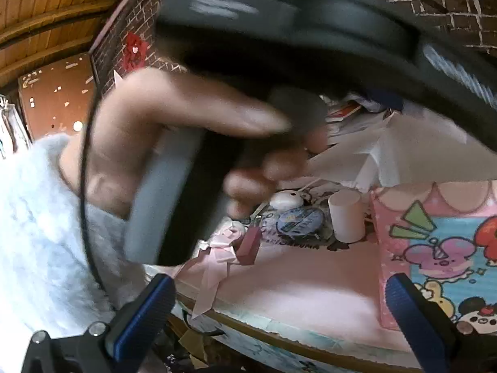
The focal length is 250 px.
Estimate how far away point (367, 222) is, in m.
0.314
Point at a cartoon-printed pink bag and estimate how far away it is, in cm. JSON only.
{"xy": [485, 252], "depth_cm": 9.5}
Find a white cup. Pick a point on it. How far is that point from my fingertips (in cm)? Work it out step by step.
Where the fingertips would meet: pixel (283, 270), depth ≈ 12.9 cm
White cup: pixel (345, 215), depth ≈ 27.8 cm
Forward = object depth - fingertip depth = 27.8 - 12.9 = 14.9 cm
Right of the fingertips ≈ 7.2 cm
Down from the fingertips ≈ -2.1 cm
Total distance = √(forward² + right² + down²) = √(14.9² + 7.2² + (-2.1)²) = 16.7 cm
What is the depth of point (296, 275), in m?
0.270
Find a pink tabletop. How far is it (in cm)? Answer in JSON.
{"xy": [298, 284], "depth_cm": 25.6}
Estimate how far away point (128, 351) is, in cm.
6.1
